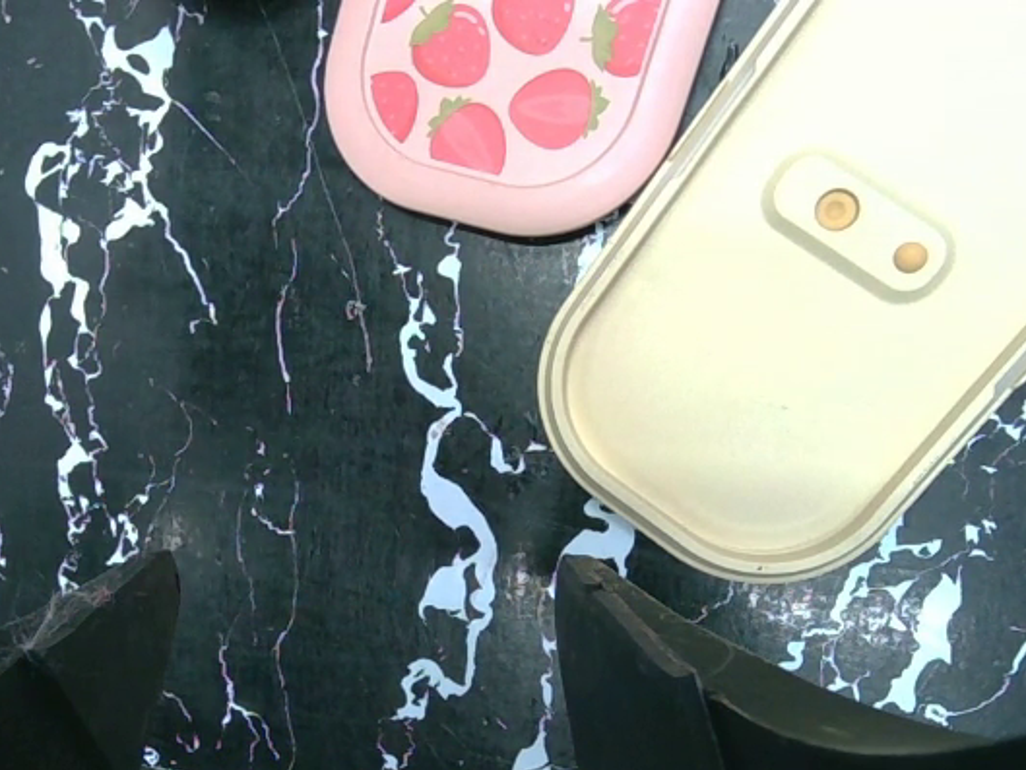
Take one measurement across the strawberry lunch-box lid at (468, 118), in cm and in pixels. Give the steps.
Physical span ≈ 9.8 cm
Opposite edges: (328, 118), (679, 118)
Span in the image = 679 − 328 = 351 px
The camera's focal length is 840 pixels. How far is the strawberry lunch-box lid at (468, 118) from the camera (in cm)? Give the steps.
Depth = focal length × physical span ÷ span in the image = 840 × 9.8 ÷ 351 = 23.5 cm
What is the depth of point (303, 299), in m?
0.264
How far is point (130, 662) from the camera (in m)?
0.125
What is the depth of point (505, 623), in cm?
25.4
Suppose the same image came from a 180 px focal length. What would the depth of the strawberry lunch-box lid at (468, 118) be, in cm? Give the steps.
Depth = focal length × physical span ÷ span in the image = 180 × 9.8 ÷ 351 = 5.0 cm
